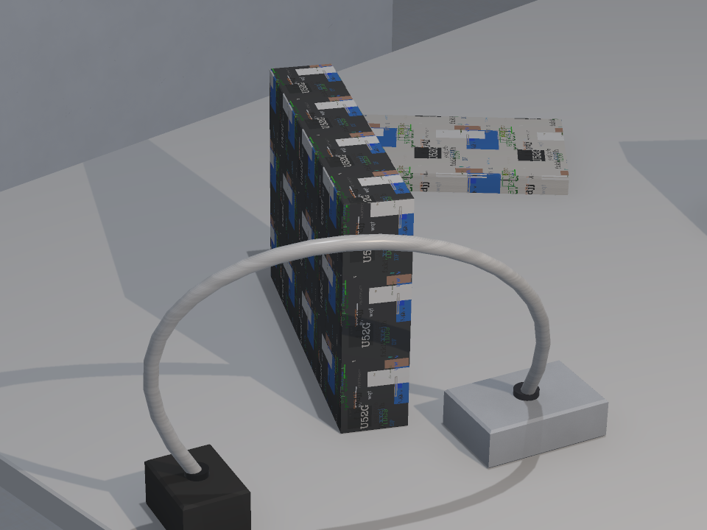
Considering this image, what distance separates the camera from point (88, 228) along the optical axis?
194.0 centimetres

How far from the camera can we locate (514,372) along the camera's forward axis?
1655 mm

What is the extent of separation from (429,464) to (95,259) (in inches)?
17.03

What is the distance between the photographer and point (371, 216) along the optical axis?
1.555 m

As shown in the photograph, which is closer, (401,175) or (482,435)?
(482,435)

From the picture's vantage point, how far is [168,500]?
1498mm

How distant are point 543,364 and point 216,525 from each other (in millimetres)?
273

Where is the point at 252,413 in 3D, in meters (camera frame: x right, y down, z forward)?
(-0.079, 0.115, 1.661)

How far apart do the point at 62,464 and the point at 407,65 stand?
837mm

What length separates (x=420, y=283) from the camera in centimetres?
185.4

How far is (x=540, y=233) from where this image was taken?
1.942m

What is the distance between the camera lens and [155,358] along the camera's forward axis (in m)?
1.426

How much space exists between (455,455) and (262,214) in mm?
436

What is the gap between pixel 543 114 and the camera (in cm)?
218.2

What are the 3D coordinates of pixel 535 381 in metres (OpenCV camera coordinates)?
(0.136, 0.087, 1.598)

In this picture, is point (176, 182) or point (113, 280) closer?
point (113, 280)

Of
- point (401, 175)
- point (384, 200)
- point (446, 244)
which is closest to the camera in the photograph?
point (446, 244)

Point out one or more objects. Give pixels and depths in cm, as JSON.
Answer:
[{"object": "box", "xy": [343, 288], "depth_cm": 157.7}]
